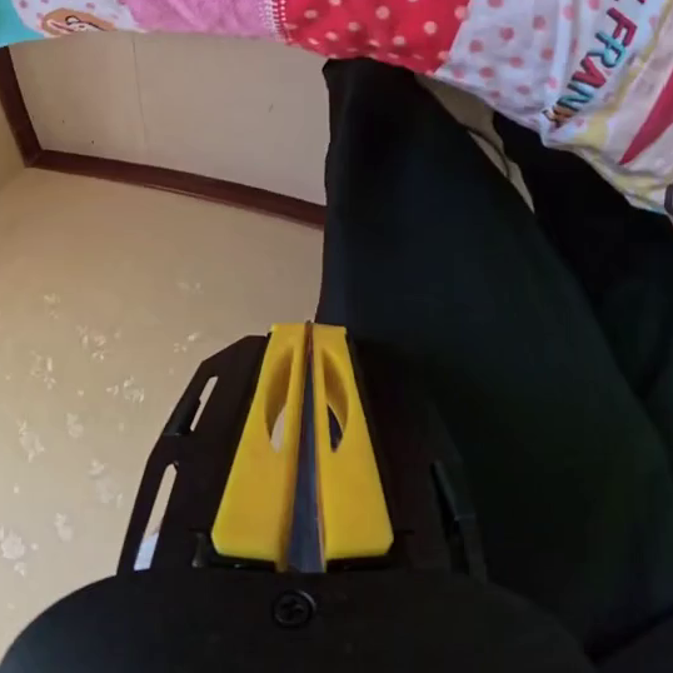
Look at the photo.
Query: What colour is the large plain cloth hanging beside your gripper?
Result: The large plain cloth is black.
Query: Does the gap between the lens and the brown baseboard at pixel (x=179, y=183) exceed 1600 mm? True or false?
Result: False
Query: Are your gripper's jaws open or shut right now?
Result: My gripper's jaws are shut, with their tips together.
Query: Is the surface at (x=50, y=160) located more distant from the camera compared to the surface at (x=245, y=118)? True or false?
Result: True
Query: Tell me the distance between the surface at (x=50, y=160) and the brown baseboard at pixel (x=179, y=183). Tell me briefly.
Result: Somewhere around 662 mm.
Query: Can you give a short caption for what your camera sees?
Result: Gripper near dark cloth and patterned fabric
